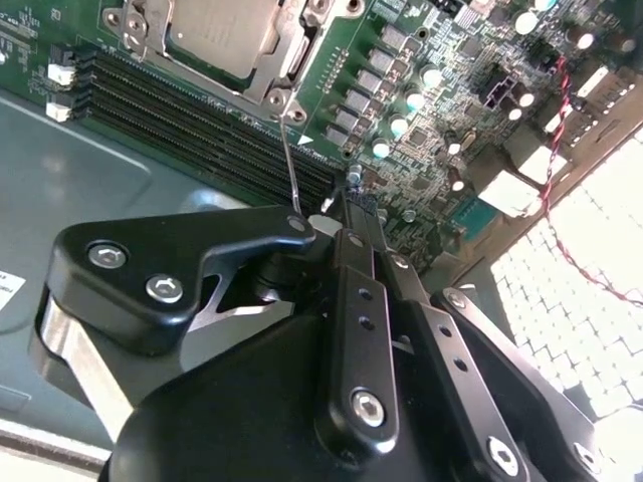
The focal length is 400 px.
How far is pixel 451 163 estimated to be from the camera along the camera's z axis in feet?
0.681

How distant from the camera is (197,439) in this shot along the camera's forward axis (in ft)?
0.179

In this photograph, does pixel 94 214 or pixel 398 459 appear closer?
pixel 398 459

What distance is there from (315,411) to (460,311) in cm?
6.2

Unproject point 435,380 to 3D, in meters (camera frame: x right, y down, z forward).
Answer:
(0.023, 0.028, 0.079)

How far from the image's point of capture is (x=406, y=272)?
0.397 feet

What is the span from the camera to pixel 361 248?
0.393 ft

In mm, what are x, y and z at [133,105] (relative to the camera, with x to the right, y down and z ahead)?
(-96, -68, 203)

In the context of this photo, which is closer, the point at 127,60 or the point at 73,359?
the point at 73,359

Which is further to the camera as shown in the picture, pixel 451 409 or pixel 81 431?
pixel 81 431

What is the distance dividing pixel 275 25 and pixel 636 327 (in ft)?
0.566

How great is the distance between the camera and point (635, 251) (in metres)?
0.130

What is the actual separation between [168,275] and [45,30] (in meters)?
0.184

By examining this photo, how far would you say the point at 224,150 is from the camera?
214mm

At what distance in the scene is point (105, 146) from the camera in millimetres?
216

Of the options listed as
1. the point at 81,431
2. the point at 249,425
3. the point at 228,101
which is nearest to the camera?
the point at 249,425

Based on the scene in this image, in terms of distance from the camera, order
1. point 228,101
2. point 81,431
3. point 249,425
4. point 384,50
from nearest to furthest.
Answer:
1. point 249,425
2. point 81,431
3. point 384,50
4. point 228,101

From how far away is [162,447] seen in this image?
0.170ft

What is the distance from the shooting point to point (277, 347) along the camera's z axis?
76 mm

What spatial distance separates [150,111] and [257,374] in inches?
7.09

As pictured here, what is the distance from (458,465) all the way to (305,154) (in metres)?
0.171

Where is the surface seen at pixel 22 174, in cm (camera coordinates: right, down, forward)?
(-13.6, -3.0, 18.0)

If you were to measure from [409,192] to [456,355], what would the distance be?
5.76 inches
